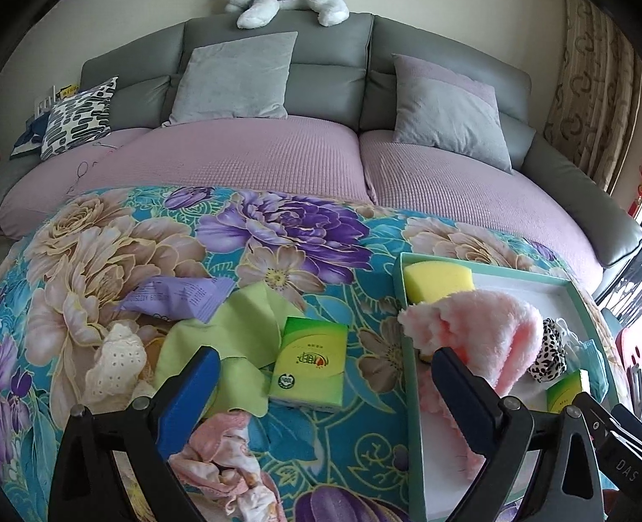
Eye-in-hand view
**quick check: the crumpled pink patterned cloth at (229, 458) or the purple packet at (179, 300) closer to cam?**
the crumpled pink patterned cloth

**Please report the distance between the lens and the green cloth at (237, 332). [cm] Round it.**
approximately 18 cm

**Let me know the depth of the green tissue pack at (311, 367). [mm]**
approximately 157 mm

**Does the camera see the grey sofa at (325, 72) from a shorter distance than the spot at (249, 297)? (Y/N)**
N

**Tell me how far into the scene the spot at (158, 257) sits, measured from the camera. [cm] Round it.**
approximately 24 cm

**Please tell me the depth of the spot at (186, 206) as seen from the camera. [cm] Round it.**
approximately 31 cm

